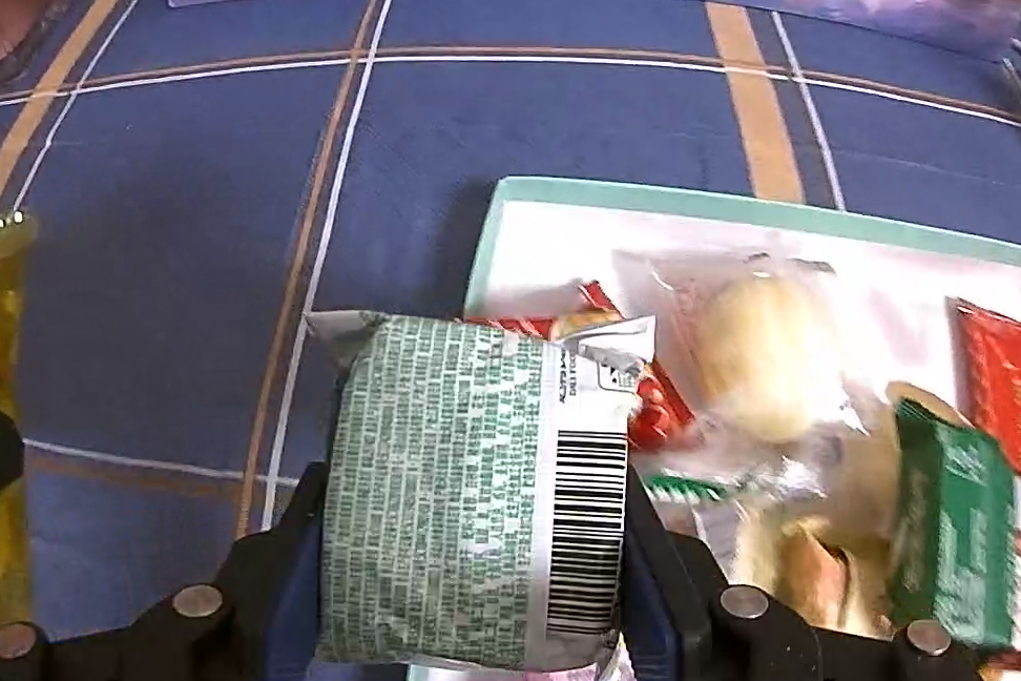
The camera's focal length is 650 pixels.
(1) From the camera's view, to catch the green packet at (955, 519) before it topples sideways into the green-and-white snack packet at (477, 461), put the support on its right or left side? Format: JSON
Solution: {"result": "left"}
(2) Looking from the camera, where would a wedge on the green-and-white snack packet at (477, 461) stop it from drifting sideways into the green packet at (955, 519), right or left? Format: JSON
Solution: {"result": "right"}
